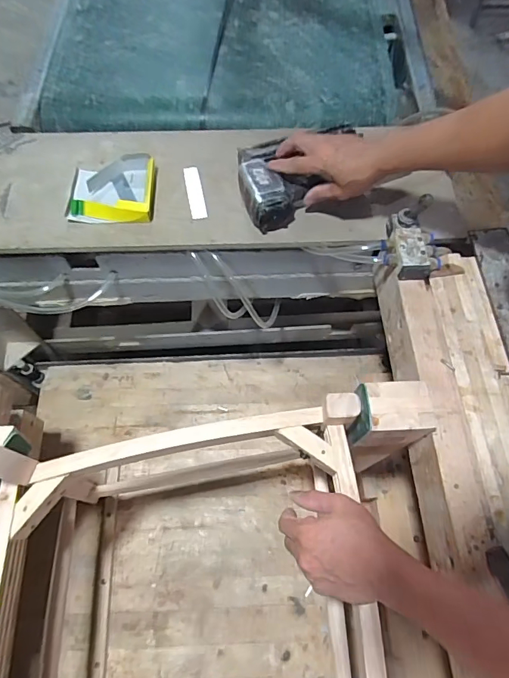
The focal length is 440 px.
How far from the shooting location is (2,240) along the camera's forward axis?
2.231 ft

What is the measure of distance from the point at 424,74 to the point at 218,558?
117.0 cm

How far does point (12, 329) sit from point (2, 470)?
0.53 meters

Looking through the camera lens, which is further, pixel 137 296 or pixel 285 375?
pixel 285 375

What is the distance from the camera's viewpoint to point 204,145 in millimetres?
779

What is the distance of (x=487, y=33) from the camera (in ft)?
7.11

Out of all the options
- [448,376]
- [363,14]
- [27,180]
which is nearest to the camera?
[448,376]

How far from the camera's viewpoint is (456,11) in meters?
2.17

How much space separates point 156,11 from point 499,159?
1036 mm

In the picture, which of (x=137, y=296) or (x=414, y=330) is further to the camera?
(x=137, y=296)

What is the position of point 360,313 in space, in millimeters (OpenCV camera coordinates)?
(264, -63, 1096)

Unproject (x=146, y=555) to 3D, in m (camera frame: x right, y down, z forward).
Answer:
(-0.217, 0.434, 0.879)

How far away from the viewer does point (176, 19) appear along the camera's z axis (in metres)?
1.10

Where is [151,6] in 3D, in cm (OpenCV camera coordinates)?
(-26.2, -84.9, 111.9)

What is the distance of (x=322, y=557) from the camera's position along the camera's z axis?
478 mm

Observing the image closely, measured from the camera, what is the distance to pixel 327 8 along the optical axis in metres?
1.13

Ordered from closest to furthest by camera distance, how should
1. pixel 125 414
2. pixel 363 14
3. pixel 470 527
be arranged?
pixel 470 527, pixel 125 414, pixel 363 14

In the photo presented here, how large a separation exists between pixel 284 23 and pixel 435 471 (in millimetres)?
1104

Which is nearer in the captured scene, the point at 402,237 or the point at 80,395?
the point at 402,237

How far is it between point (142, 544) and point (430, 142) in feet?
2.84

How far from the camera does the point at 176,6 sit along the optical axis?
1113mm

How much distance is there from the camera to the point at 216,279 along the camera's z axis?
0.79m

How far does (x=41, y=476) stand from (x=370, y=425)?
1.349 ft
